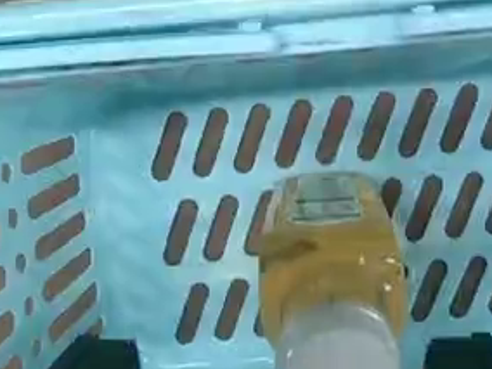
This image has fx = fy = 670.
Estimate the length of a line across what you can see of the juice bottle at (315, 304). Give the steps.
Actual span: about 5.7 cm
Edge pixels: (258, 306), (407, 302)
Apparent span = sqrt((407 - 258)^2 + (306 - 302)^2) = 149 px
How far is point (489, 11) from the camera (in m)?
0.170
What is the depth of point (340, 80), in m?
0.349
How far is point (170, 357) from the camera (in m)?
0.372
